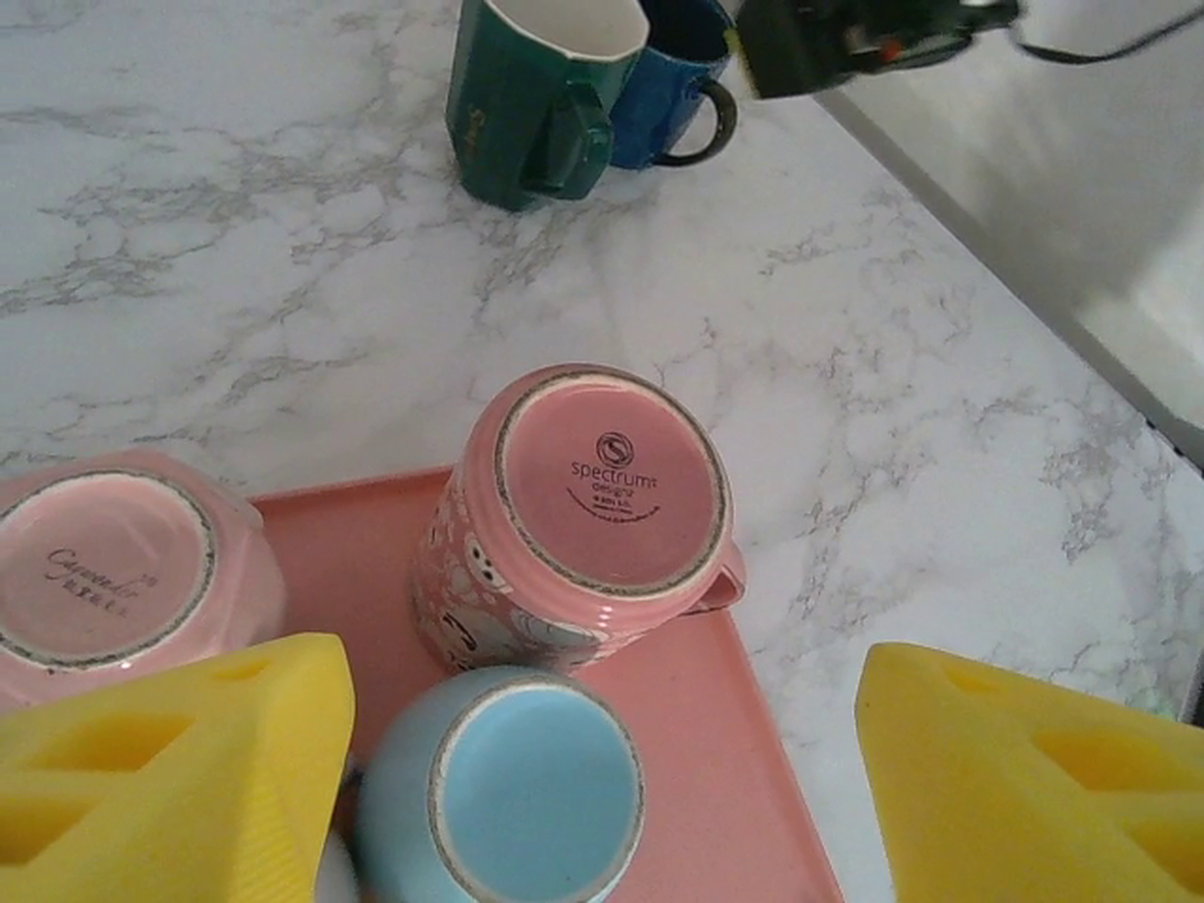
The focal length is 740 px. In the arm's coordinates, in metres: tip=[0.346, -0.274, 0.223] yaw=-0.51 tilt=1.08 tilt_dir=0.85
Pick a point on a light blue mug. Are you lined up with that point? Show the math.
Light blue mug: pixel (503, 785)
Going straight down, the gripper lands at: (454, 766)
Offset right in the image ~ 0.012 m
Offset up in the image ~ -0.003 m
Image right, in the arm's axes = (cos(yaw), sin(yaw)) = (cos(-0.51), sin(-0.51)) = (0.873, -0.488)
Image up, in the arm's axes = (-sin(yaw), cos(yaw)) = (0.488, 0.873)
Move = offset right * image right + offset up * image up = 0.012 * (0.873, -0.488) + (-0.003) * (0.488, 0.873) = (0.009, -0.008) m
Goal = tip + move = (0.346, -0.274) + (0.009, -0.008) = (0.355, -0.282) m
Length of the move = sqrt(0.009**2 + (-0.008)**2) = 0.012 m
Lined up (within 0.02 m)? 0.012 < 0.02, so yes
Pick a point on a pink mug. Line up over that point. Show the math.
Pink mug: pixel (578, 531)
Going straight down, the gripper lands at: (454, 766)
Offset right in the image ~ 0.025 m
Offset up in the image ~ 0.061 m
Image right, in the arm's axes = (cos(yaw), sin(yaw)) = (cos(-0.51), sin(-0.51)) = (0.873, -0.488)
Image up, in the arm's axes = (-sin(yaw), cos(yaw)) = (0.488, 0.873)
Move = offset right * image right + offset up * image up = 0.025 * (0.873, -0.488) + 0.061 * (0.488, 0.873) = (0.052, 0.041) m
Goal = tip + move = (0.346, -0.274) + (0.052, 0.041) = (0.398, -0.233) m
Length of the move = sqrt(0.052**2 + 0.041**2) = 0.066 m
Lined up to begin with (within 0.02 m)? 0.066 >= 0.02, so no
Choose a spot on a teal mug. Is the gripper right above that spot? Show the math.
Teal mug: pixel (540, 66)
Going straight down, the gripper lands at: (454, 766)
Offset right in the image ~ 0.005 m
Offset up in the image ~ 0.282 m
Image right, in the arm's axes = (cos(yaw), sin(yaw)) = (cos(-0.51), sin(-0.51)) = (0.873, -0.488)
Image up, in the arm's axes = (-sin(yaw), cos(yaw)) = (0.488, 0.873)
Move = offset right * image right + offset up * image up = 0.005 * (0.873, -0.488) + 0.282 * (0.488, 0.873) = (0.142, 0.244) m
Goal = tip + move = (0.346, -0.274) + (0.142, 0.244) = (0.488, -0.030) m
Length of the move = sqrt(0.142**2 + 0.244**2) = 0.282 m
Lined up (within 0.02 m)? 0.282 >= 0.02, so no
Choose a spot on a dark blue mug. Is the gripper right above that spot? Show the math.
Dark blue mug: pixel (636, 113)
Going straight down, the gripper lands at: (454, 766)
Offset right in the image ~ 0.075 m
Offset up in the image ~ 0.356 m
Image right, in the arm's axes = (cos(yaw), sin(yaw)) = (cos(-0.51), sin(-0.51)) = (0.873, -0.488)
Image up, in the arm's axes = (-sin(yaw), cos(yaw)) = (0.488, 0.873)
Move = offset right * image right + offset up * image up = 0.075 * (0.873, -0.488) + 0.356 * (0.488, 0.873) = (0.239, 0.274) m
Goal = tip + move = (0.346, -0.274) + (0.239, 0.274) = (0.585, 0.000) m
Length of the move = sqrt(0.239**2 + 0.274**2) = 0.364 m
Lined up (within 0.02 m)? 0.364 >= 0.02, so no
